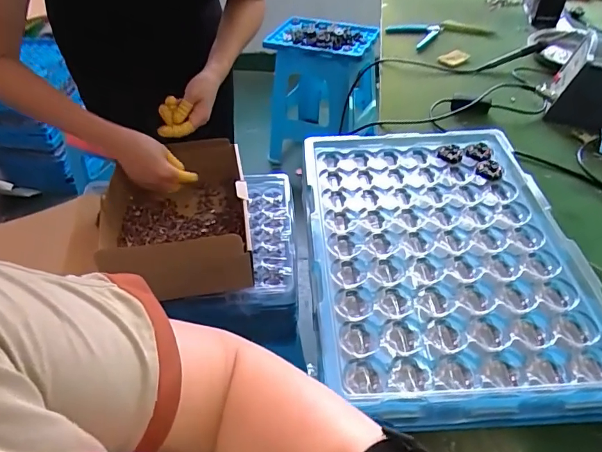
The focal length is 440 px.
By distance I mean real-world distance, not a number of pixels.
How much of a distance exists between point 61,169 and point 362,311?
1777mm

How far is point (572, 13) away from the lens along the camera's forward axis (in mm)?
1050

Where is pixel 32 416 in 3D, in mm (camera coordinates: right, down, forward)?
(-107, 76, 176)

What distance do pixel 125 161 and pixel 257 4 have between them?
0.418 m

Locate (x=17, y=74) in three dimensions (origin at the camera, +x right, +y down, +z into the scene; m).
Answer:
(-0.411, -0.219, 0.646)

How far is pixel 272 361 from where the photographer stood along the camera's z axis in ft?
1.039

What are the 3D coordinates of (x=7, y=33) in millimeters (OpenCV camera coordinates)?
(-419, -275, 636)

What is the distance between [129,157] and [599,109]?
28.20 inches

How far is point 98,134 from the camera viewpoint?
0.664m

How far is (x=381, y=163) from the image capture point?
59.2cm

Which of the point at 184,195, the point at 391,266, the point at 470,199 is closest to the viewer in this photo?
the point at 391,266

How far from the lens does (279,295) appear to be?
0.665 meters

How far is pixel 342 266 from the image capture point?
47.2 cm

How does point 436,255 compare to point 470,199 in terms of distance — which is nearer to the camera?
point 436,255

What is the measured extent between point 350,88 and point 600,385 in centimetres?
166.8

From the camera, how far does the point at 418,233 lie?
0.502m

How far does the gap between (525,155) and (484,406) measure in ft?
1.315

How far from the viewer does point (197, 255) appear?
57.4 cm

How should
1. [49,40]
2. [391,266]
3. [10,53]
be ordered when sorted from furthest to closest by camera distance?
[49,40]
[10,53]
[391,266]

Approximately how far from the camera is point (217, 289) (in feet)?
2.087

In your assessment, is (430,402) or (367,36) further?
(367,36)

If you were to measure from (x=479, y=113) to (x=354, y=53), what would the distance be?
3.331ft
